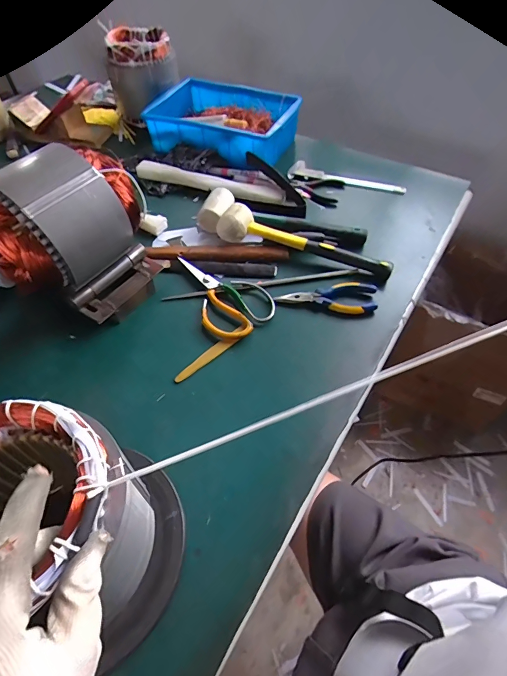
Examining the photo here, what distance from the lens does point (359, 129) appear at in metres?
1.112

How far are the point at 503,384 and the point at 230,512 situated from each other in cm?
97.4

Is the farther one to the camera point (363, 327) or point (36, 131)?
point (36, 131)

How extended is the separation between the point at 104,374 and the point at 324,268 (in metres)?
0.376

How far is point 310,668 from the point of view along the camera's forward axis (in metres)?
0.433

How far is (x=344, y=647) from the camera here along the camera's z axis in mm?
416

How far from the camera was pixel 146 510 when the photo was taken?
0.327m

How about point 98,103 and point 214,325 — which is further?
point 98,103

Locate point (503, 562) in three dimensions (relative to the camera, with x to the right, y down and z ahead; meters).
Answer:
(0.684, 0.614, 1.039)

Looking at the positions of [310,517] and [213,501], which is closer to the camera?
[213,501]

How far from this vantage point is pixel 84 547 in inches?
8.57

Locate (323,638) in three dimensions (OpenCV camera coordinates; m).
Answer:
(0.082, 0.352, 0.444)

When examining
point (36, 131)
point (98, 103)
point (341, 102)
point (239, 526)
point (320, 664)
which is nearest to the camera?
point (239, 526)

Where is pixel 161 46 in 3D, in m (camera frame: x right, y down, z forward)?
(-0.203, -0.643, 0.838)

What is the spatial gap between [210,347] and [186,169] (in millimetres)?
434

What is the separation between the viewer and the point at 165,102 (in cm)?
82.0

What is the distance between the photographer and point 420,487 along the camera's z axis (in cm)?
115.6

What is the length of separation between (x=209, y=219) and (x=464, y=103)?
17.03 inches

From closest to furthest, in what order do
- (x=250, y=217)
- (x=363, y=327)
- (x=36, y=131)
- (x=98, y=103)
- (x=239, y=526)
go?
(x=239, y=526) → (x=363, y=327) → (x=250, y=217) → (x=36, y=131) → (x=98, y=103)

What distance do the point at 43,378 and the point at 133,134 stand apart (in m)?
0.698

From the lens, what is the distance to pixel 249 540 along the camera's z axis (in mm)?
381

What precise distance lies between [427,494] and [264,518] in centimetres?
95.4

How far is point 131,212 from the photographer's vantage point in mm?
500
